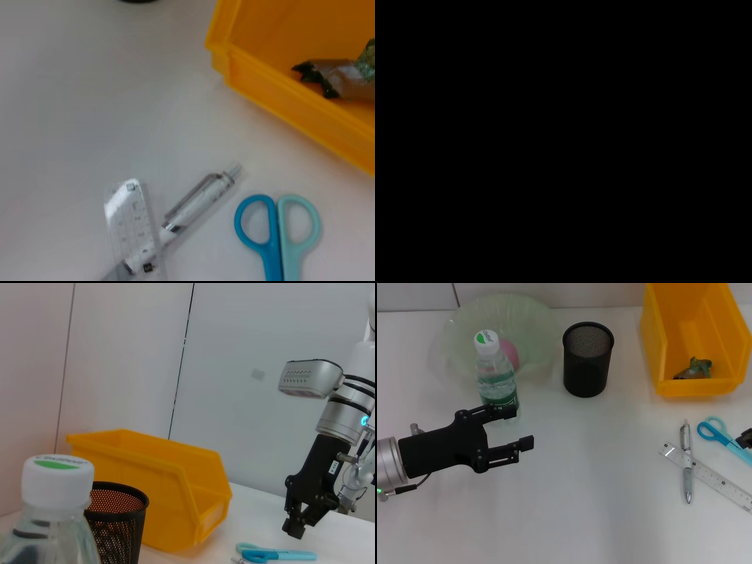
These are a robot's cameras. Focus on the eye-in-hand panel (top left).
what depth is the scissors handles at (278,226) at
Measured from the camera, the scissors handles at (278,226) are 8.9 inches away.
How much distance separates the camera from the pen at (196,202)?
The distance between the camera and the pen at (196,202) comes out to 8.9 inches.
Q: distance between the scissors handles at (278,226) and the pen at (196,202)?
The distance from the scissors handles at (278,226) to the pen at (196,202) is 2.1 inches.
